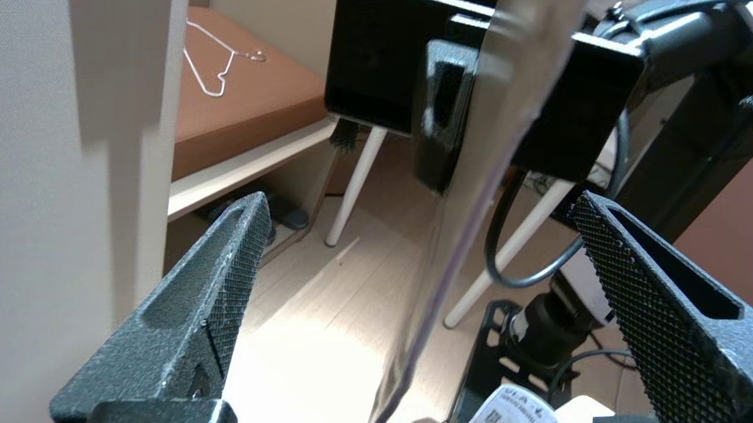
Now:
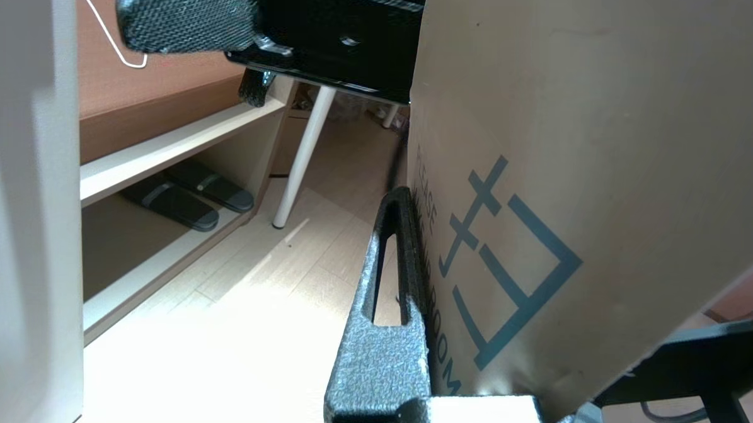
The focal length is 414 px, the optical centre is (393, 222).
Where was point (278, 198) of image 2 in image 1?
[332, 216]
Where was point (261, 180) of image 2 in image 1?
[316, 200]
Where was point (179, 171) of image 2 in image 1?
[242, 188]
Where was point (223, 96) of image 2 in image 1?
[289, 120]
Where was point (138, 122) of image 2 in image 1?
[214, 146]
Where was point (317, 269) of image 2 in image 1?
[366, 288]
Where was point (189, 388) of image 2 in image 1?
[242, 397]
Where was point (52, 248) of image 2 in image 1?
[141, 263]
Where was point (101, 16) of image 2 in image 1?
[187, 49]
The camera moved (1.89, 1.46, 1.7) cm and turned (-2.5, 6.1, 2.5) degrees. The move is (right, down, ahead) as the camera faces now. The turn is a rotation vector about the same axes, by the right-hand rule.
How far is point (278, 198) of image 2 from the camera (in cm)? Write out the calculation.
Same point in image 1: (332, 216)
Lens distortion: small
Corrected for the turn = (332, 216) rotated by (2.5, -6.1, -2.5) degrees = (285, 201)
Parallax in x = 285 − 278 = 7 px, too small to triangulate
Depth by eye ≈ 142.5 cm
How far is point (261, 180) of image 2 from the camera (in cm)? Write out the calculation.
Same point in image 1: (316, 200)
Lens distortion: small
Corrected for the turn = (316, 200) rotated by (2.5, -6.1, -2.5) degrees = (268, 185)
Parallax in x = 268 − 261 = 7 px, too small to triangulate
Depth by eye ≈ 121.9 cm
